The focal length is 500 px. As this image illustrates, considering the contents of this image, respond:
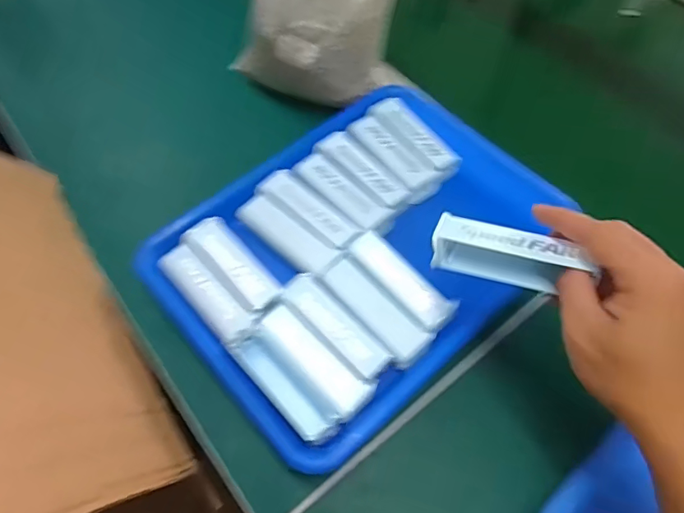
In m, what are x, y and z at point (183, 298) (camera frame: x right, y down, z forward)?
(-0.132, 0.035, 0.413)

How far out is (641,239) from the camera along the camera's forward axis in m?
0.28

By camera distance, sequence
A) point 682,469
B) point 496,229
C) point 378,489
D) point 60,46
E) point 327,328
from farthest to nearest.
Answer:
point 60,46
point 327,328
point 378,489
point 496,229
point 682,469

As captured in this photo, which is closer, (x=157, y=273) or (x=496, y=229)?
(x=496, y=229)

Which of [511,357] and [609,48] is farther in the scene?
[609,48]

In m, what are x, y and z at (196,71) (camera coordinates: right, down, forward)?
(-0.203, -0.258, 0.696)

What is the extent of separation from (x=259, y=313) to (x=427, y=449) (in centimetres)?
16.6

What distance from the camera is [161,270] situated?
0.42m

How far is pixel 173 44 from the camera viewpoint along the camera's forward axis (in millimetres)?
682

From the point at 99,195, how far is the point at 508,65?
2.257 feet

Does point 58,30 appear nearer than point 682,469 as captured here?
No

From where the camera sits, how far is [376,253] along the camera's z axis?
16.99 inches

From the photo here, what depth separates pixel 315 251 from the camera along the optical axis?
1.419 feet

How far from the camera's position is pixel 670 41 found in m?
0.75

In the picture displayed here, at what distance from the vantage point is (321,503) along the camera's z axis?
35.8 cm

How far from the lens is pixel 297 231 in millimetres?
443

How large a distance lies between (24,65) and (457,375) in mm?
612

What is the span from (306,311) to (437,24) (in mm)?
648

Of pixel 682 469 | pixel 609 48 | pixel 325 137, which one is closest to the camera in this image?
pixel 682 469

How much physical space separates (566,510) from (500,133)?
0.69 metres

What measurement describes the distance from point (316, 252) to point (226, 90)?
393 millimetres

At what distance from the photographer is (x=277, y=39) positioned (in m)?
0.48

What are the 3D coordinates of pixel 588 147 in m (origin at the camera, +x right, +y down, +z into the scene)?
(0.411, -0.182, 0.831)
